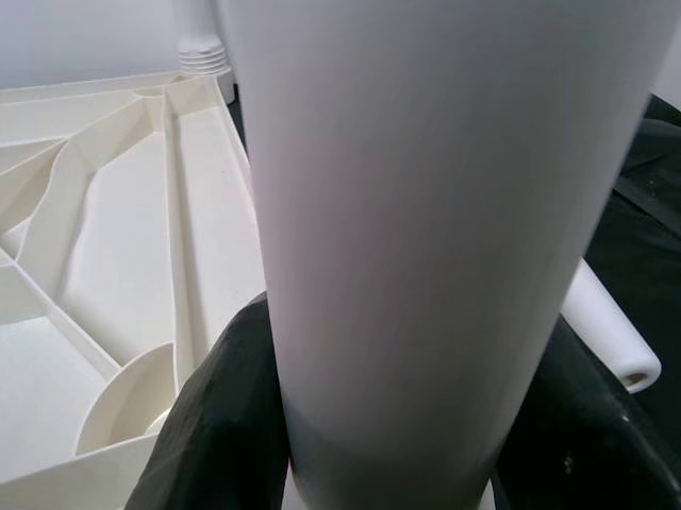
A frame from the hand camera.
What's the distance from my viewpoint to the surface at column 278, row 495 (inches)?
2.6 in

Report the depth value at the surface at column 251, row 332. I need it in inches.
2.6 in

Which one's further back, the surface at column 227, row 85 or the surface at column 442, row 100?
the surface at column 227, row 85

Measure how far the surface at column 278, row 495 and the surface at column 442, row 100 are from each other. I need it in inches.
2.3 in

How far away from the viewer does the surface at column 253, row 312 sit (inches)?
2.8 in

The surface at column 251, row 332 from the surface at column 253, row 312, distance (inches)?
0.2 in

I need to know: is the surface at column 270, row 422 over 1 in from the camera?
yes

